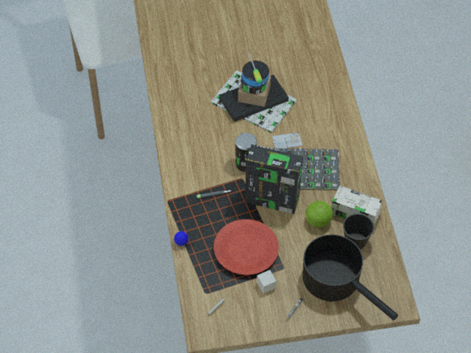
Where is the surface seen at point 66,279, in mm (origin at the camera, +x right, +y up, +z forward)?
(-626, -383, 4105)

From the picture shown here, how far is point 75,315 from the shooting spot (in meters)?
4.02

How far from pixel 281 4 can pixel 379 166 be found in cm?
89.9

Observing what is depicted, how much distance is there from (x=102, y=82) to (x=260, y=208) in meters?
1.54

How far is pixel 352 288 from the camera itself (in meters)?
3.15

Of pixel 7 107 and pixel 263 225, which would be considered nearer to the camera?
pixel 263 225

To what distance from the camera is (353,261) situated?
3.23 meters

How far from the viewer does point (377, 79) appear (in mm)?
4688

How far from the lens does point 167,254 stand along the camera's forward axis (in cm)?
417.2

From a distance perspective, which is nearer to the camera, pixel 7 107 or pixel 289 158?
pixel 289 158

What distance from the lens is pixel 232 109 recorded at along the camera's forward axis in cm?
353.5

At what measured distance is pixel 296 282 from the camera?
3.20m

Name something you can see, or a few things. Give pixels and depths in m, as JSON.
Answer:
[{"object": "box", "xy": [273, 179], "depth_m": 3.224}, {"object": "cube", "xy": [266, 282], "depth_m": 3.156}]

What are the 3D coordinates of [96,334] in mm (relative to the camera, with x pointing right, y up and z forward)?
(-501, -567, 3975)

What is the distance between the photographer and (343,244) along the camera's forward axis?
3209mm

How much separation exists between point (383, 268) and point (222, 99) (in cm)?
77.2

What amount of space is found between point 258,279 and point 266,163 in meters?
0.33

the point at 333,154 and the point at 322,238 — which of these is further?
the point at 333,154
